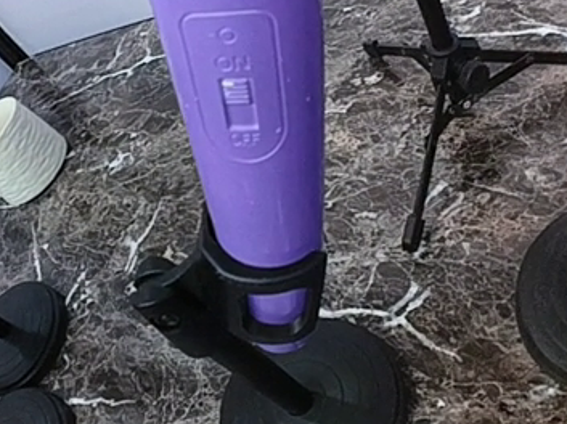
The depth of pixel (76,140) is 60 centimetres.
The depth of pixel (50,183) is 57 centimetres.
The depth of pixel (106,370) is 39 centimetres.
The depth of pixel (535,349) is 26 centimetres.
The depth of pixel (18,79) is 79 centimetres.
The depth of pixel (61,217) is 52 centimetres.
